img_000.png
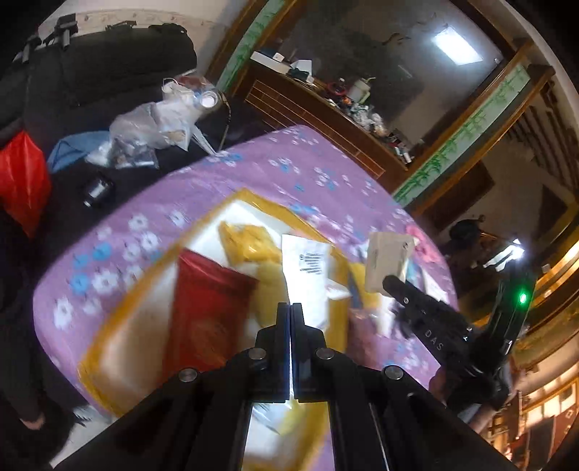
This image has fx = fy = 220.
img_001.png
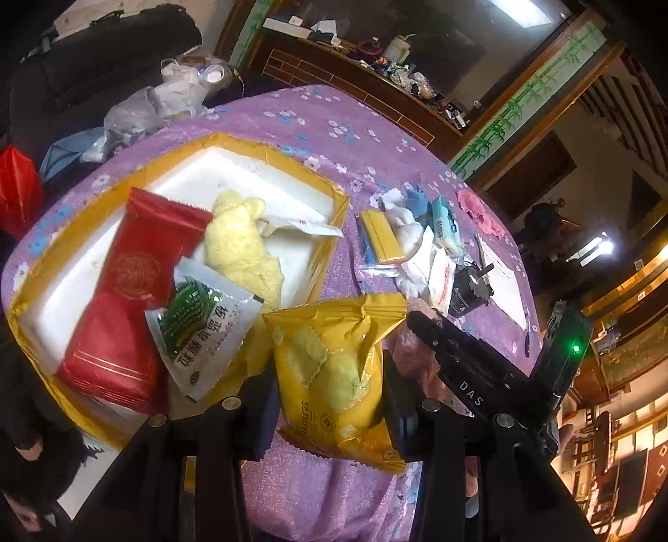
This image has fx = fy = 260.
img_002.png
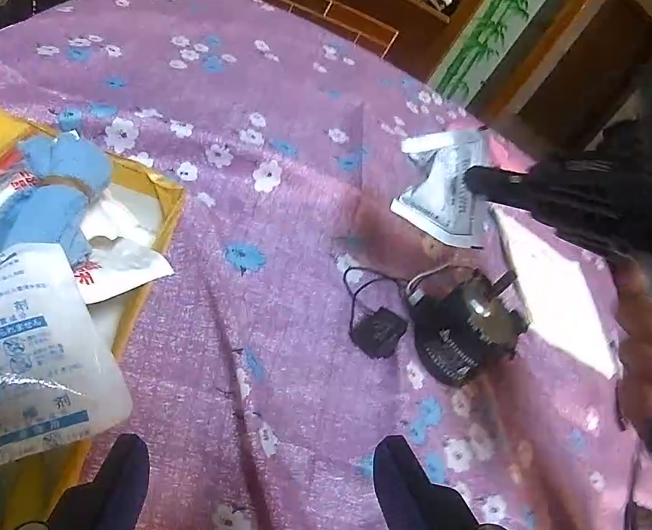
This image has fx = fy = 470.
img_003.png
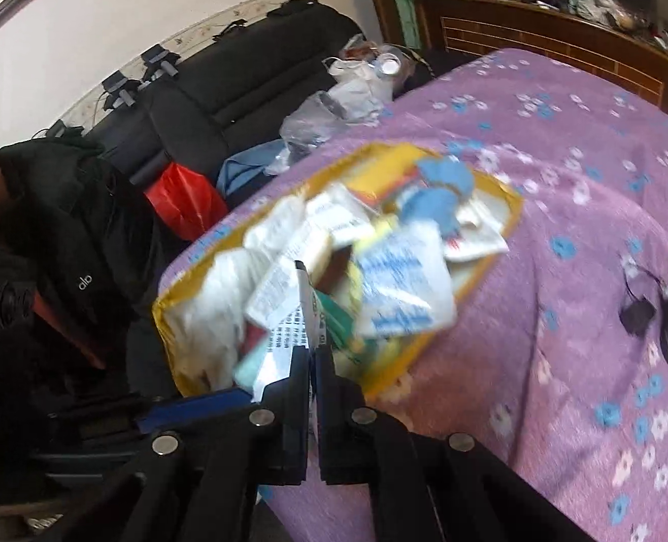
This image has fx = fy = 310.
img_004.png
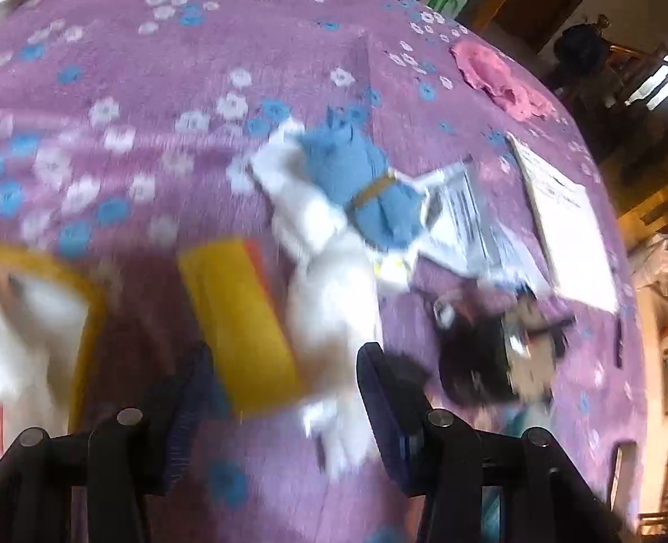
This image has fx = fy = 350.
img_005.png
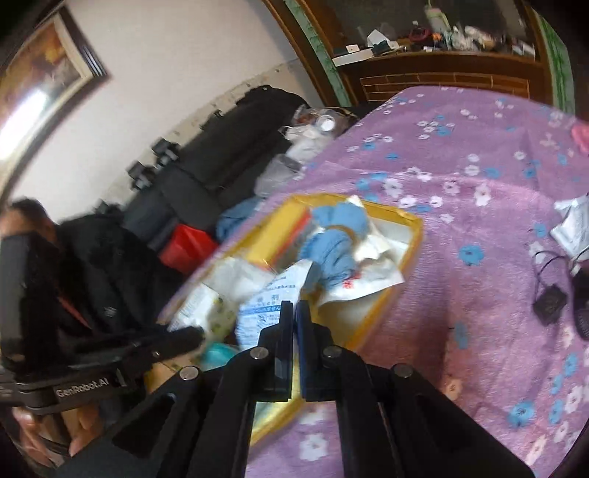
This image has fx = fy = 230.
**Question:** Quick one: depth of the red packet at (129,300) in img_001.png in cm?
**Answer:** 12.9cm

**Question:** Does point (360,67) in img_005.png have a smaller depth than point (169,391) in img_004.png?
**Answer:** No

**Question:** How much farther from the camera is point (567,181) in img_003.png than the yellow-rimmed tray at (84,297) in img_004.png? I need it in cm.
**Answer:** 15.0cm

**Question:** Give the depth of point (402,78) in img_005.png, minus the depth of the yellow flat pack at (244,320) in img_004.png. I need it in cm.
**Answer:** 68.8cm

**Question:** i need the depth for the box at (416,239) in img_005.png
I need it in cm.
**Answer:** 16.8cm

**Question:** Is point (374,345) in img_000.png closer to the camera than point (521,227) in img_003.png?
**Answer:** No

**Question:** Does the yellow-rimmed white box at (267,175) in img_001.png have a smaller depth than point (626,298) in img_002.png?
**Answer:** No

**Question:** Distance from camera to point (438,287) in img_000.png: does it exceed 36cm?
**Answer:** Yes

